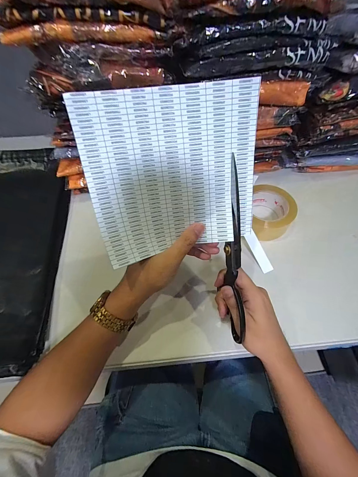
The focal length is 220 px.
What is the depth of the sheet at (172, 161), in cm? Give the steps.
Opposite edges: (64, 102), (259, 102)
Real span ~ 21.7 cm
Span in pixels = 259 - 64 = 195 px
Distance = focal length * real span / span in pixels = 220 * 21.7 / 195 = 24.5 cm
